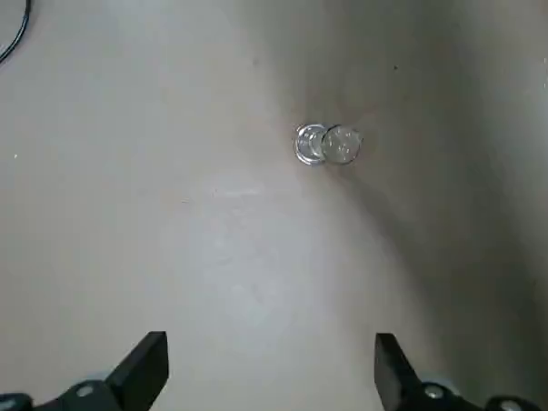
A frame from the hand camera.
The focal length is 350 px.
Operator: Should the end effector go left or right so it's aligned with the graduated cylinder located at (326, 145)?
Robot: right
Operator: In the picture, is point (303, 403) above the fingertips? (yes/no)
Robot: no
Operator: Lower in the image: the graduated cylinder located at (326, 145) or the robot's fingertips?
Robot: the robot's fingertips
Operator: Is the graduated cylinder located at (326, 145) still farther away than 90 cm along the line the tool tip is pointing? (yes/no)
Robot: no
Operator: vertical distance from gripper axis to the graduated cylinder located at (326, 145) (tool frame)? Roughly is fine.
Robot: up: 12 cm
